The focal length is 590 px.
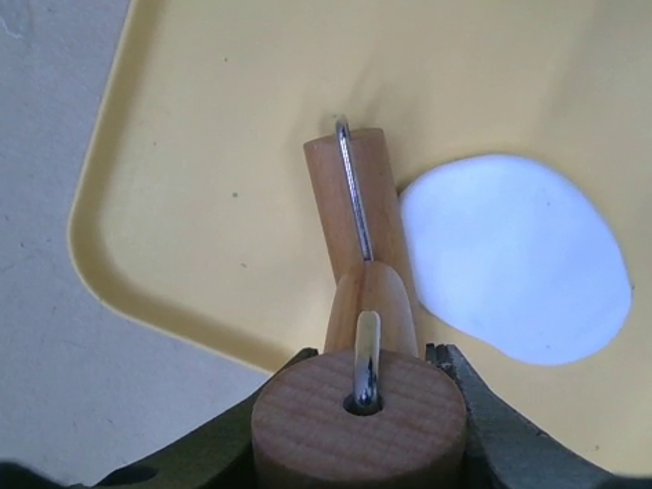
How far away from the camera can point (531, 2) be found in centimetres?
21.3

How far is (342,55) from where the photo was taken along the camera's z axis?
228 mm

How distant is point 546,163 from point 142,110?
0.528ft

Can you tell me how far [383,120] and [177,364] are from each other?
14.2 cm

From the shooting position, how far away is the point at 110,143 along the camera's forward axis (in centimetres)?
25.0

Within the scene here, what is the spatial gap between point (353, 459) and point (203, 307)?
19.2 cm

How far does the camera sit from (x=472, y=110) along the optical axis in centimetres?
22.7

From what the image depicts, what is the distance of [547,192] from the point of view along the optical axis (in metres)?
0.23

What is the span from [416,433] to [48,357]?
24.0 centimetres

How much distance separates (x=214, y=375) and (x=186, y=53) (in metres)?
0.14

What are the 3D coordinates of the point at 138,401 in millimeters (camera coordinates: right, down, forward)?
(-84, 72, 284)

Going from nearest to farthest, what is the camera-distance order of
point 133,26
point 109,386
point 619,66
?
point 619,66
point 133,26
point 109,386

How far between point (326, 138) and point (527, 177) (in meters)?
0.08

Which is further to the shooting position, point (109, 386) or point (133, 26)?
point (109, 386)

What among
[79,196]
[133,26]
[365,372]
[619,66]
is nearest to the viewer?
[365,372]

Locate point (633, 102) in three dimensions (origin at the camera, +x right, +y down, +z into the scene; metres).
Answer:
(0.120, -0.056, 0.217)

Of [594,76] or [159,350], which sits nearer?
[594,76]

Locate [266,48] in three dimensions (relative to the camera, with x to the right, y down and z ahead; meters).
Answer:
(-0.022, -0.074, 0.232)

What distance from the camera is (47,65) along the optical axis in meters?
0.25

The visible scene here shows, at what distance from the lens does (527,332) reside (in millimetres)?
245

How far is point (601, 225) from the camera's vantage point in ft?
0.74

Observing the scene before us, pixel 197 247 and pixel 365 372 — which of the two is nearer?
pixel 365 372

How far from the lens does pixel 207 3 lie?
23.1 cm
